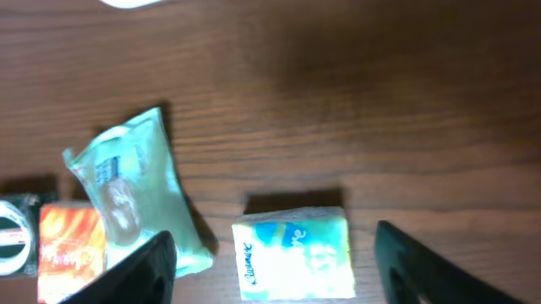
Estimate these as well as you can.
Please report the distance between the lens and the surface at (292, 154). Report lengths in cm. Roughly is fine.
20
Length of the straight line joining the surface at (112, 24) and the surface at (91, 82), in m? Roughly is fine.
0.05
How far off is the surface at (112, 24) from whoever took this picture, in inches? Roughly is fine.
9
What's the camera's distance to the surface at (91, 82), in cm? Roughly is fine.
22
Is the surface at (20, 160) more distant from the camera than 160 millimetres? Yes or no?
yes
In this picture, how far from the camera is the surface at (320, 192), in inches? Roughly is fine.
8
